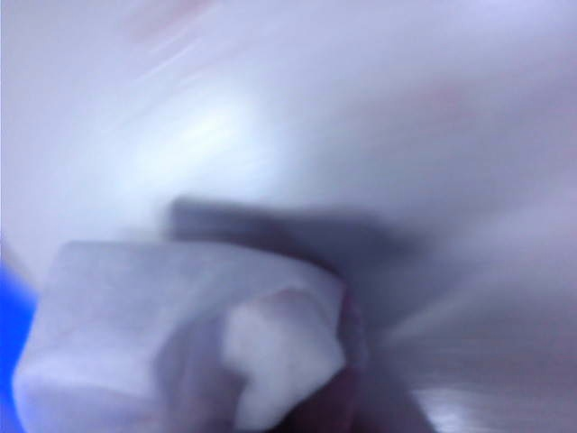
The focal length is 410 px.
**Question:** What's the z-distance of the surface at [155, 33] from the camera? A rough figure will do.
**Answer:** 0.09m.

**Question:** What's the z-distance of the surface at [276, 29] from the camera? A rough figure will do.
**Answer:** 0.08m.

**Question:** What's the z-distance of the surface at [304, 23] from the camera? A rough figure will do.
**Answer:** 0.08m.

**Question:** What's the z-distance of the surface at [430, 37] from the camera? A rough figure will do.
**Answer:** 0.07m.

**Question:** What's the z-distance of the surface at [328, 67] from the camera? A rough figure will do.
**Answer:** 0.08m.

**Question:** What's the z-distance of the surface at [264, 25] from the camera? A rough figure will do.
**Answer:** 0.08m.

